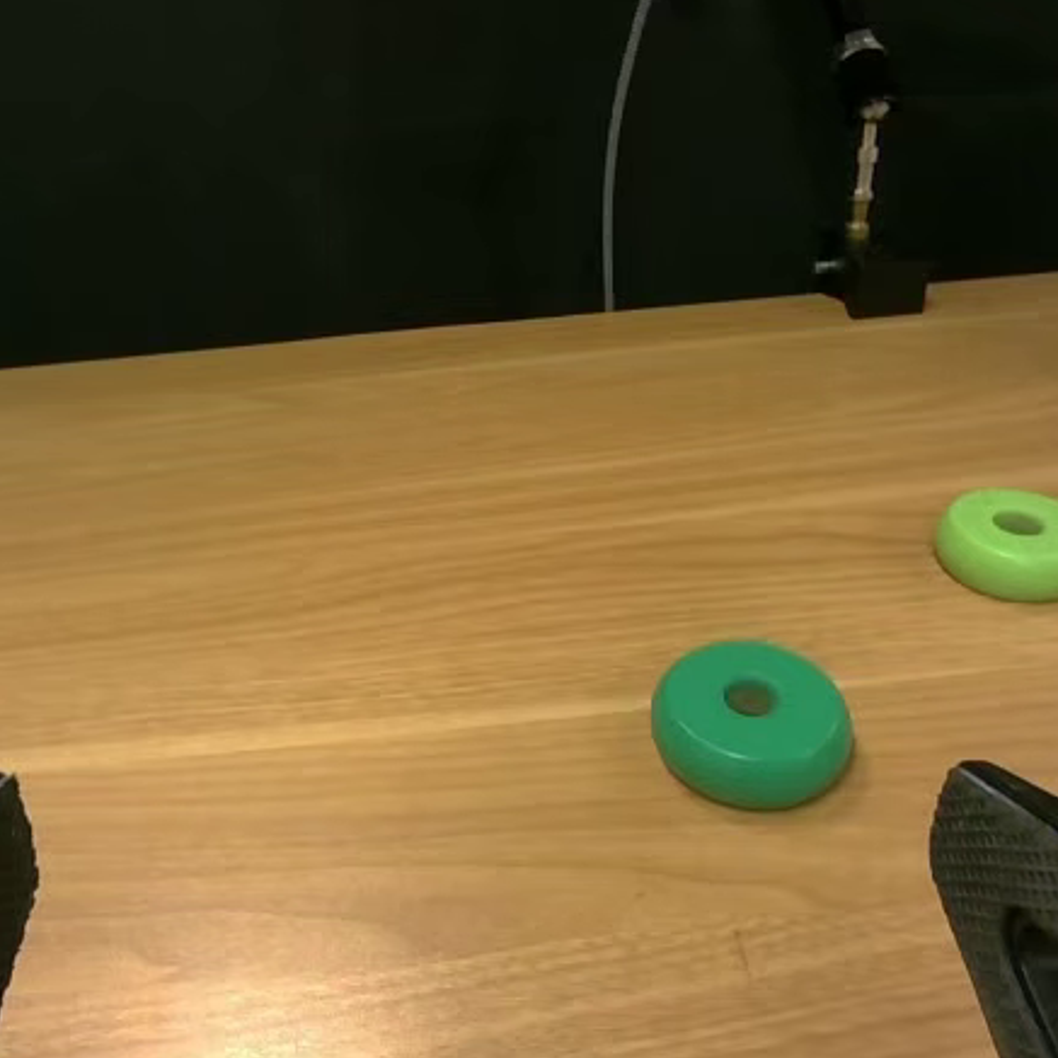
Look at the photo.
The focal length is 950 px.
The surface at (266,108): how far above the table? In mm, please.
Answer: 131 millimeters
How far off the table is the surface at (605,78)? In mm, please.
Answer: 130 millimeters
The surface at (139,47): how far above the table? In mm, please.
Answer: 176 millimeters
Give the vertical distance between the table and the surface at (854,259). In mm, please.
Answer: 31 millimeters
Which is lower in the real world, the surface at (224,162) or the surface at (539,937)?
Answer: the surface at (539,937)
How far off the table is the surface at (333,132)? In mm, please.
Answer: 111 millimeters
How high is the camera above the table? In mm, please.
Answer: 223 millimeters
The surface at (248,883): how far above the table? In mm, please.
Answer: 0 millimeters
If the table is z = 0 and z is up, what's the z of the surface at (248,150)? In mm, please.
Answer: 105 millimeters
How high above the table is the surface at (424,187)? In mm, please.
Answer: 69 millimeters
